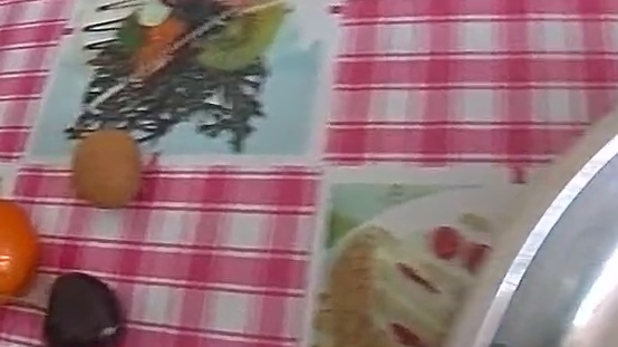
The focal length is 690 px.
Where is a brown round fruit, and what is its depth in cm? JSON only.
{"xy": [104, 164], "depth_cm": 21.7}
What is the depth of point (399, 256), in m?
0.201
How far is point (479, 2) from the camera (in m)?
0.234
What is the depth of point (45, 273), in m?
0.228
